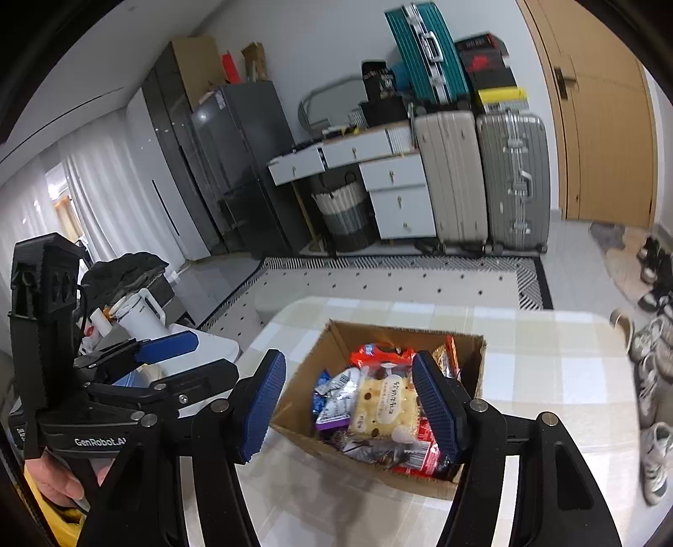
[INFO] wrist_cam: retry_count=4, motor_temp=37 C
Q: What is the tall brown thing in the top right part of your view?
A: It is a closed door with a dark handle.
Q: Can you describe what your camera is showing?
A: A black gripper with blue pads is over a table with a checked cover, reaching toward an open cardboard box of packaged snacks, with suitcases, a white vanity with drawers, a door and rows of shoes in the room beyond.
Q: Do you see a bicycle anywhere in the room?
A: No, there is no bicycle in view.
Q: How far away from the viewer does the white kettle at (x=135, y=316) sit?
A: Roughly 29.4 inches from the viewpoint.
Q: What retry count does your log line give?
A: 4 retries
